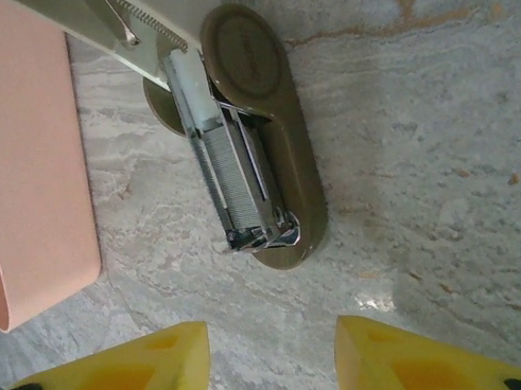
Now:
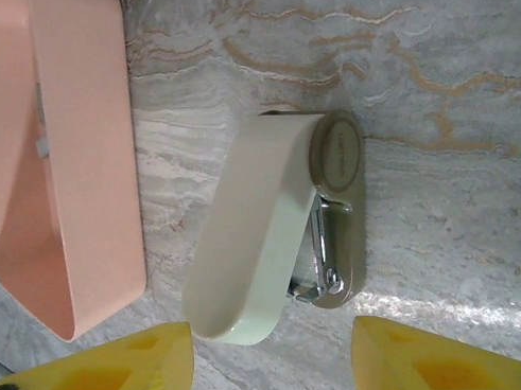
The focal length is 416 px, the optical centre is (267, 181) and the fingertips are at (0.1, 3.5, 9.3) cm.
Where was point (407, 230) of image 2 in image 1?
[370, 149]
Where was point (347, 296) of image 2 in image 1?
[307, 250]
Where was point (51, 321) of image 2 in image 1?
out of view
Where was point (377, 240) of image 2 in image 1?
[335, 169]
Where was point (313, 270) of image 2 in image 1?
[255, 210]
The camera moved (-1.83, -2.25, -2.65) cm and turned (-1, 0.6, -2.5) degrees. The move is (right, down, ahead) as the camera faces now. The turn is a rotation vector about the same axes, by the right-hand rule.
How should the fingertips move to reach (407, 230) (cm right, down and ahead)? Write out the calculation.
In image 1: (370, 149)
Lens distortion: small
Corrected for the turn = (370, 149) rotated by (1, -0.6, 2.5) degrees = (367, 146)
Parallax in y = 146 − 230 = -84 px
Pixels from centre = 146 − 181 = -35 px
Depth = (focal length × move down − pixels from centre × move ahead) / parallax = (416 × (-2.25) − (-35) × (-2.65)) / (-84) = (-936 − 92.75) / (-84) = -1028.75 / (-84) = 12.2 cm
Right of the camera = (x − centre x) × depth / focal length = (407 − 267) × 12.2 / 416 = 4.1 cm
Down from the camera = (y − centre y) × depth / focal length = (230 − 181) × 12.2 / 416 = 1.4 cm
Offset = (right, down, depth) − fingertips = (4.1, 1.4, 12.2) − (0.1, 3.5, 9.3) = (4.0, -2.1, 2.9) cm
If I closed now, would that point be between the fingertips? no
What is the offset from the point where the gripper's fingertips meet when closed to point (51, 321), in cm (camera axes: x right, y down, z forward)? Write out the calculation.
In image 1: out of view, so can't triangulate
Estimated depth ≈ 22.1 cm
Right of the camera = (x − centre x) × depth / focal length = (51 − 267) × 22.1 / 416 = -11.5 cm
Down from the camera = (y − centre y) × depth / focal length = (321 − 181) × 22.1 / 416 = 7.4 cm
Offset = (right, down, depth) − fingertips = (-11.5, 7.4, 22.1) − (0.1, 3.5, 9.3) = (-11.6, 3.9, 12.8) cm
If I closed now, would that point be between the fingertips? no
